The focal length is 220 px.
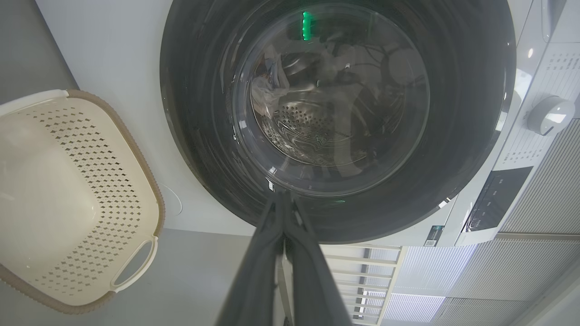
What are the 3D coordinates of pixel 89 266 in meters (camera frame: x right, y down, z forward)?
(-0.335, 0.183, 0.359)

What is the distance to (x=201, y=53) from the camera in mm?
277

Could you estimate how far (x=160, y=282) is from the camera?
1.902 feet

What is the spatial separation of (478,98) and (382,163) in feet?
0.49

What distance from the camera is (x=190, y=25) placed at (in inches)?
10.20

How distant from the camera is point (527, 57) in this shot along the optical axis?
25.3 cm

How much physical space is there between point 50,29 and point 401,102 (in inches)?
21.69

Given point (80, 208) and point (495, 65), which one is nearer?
point (495, 65)

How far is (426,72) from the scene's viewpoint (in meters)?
0.28

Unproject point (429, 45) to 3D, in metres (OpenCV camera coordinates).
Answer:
(0.171, -0.138, 0.265)

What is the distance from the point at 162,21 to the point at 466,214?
57.7 cm

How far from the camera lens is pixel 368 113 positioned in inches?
13.32

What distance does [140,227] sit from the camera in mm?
418

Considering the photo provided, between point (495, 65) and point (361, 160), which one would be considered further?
point (361, 160)

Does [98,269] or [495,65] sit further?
[98,269]

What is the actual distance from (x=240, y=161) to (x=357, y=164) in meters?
0.20

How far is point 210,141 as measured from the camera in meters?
0.34

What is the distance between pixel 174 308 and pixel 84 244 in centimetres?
36.5

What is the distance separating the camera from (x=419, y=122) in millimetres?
311

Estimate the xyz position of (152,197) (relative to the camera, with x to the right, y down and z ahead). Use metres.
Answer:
(-0.259, 0.074, 0.417)

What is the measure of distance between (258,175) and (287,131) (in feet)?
0.30
